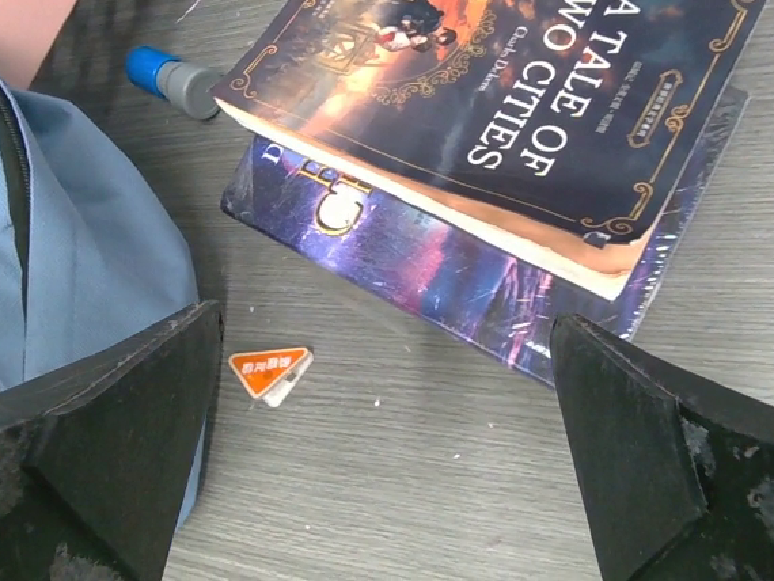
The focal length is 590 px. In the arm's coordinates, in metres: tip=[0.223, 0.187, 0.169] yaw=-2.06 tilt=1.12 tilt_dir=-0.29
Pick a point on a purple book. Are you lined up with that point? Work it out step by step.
Purple book: pixel (412, 261)
Going straight down, the gripper lands at: (489, 345)
Gap right in the picture: about -0.035 m
Gap up in the picture: about 0.039 m
Picture right, in the arm's axes = (cos(yaw), sin(yaw)) = (cos(-2.06), sin(-2.06)) = (-0.470, -0.883)
Picture up, in the arm's axes = (-sin(yaw), cos(yaw)) = (0.883, -0.470)
Move = gap right * picture right + gap up * picture up = -0.035 * (-0.470, -0.883) + 0.039 * (0.883, -0.470) = (0.051, 0.013) m
Target = tip + move = (0.223, 0.187) + (0.051, 0.013) = (0.274, 0.200) m
Distance to move = sqrt(0.051^2 + 0.013^2) = 0.053 m
Lined up (within 0.02 m)? 0.053 >= 0.02, so no
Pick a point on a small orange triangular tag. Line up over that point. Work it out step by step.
Small orange triangular tag: pixel (270, 369)
Going straight down, the gripper lands at: (489, 345)
Gap right in the picture: about -0.133 m
Gap up in the picture: about -0.011 m
Picture right, in the arm's axes = (cos(yaw), sin(yaw)) = (cos(-2.06), sin(-2.06)) = (-0.470, -0.883)
Picture up, in the arm's axes = (-sin(yaw), cos(yaw)) = (0.883, -0.470)
Move = gap right * picture right + gap up * picture up = -0.133 * (-0.470, -0.883) + (-0.011) * (0.883, -0.470) = (0.053, 0.123) m
Target = tip + move = (0.223, 0.187) + (0.053, 0.123) = (0.276, 0.310) m
Distance to move = sqrt(0.053^2 + 0.123^2) = 0.134 m
Lined up already (within 0.02 m)? 0.134 >= 0.02, so no
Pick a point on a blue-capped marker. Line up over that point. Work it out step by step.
Blue-capped marker: pixel (170, 78)
Going straight down, the gripper lands at: (489, 345)
Gap right in the picture: about -0.202 m
Gap up in the picture: about 0.171 m
Picture right, in the arm's axes = (cos(yaw), sin(yaw)) = (cos(-2.06), sin(-2.06)) = (-0.470, -0.883)
Picture up, in the arm's axes = (-sin(yaw), cos(yaw)) = (0.883, -0.470)
Move = gap right * picture right + gap up * picture up = -0.202 * (-0.470, -0.883) + 0.171 * (0.883, -0.470) = (0.246, 0.098) m
Target = tip + move = (0.223, 0.187) + (0.246, 0.098) = (0.469, 0.285) m
Distance to move = sqrt(0.246^2 + 0.098^2) = 0.265 m
Lined up already (within 0.02 m)? 0.265 >= 0.02, so no
